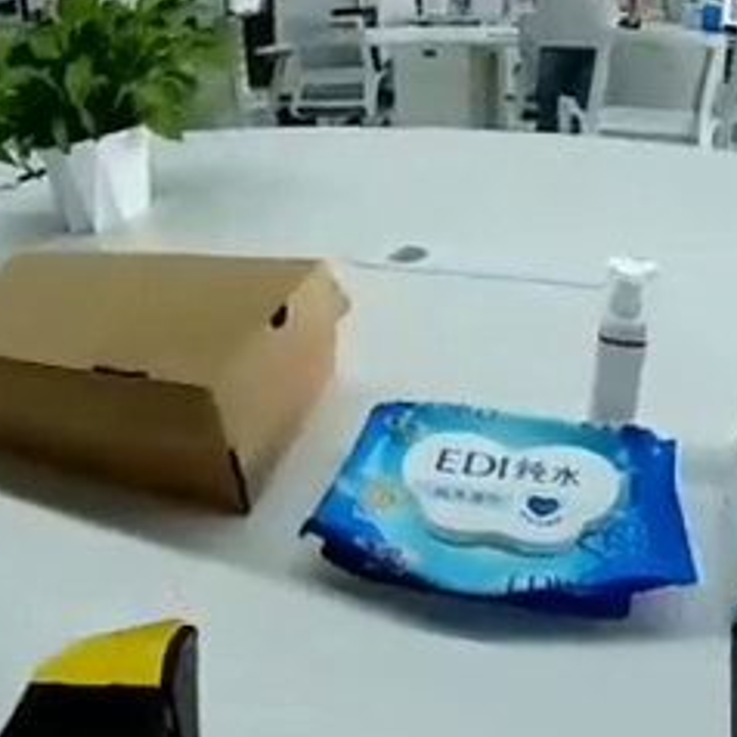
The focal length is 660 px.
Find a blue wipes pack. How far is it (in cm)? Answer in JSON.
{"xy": [543, 512], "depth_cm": 30.7}
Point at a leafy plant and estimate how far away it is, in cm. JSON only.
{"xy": [91, 69], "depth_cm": 61.6}
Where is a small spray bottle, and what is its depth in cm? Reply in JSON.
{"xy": [620, 339], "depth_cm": 35.3}
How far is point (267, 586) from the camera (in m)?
0.310
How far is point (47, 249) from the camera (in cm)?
73.3
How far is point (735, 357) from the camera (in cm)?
48.8
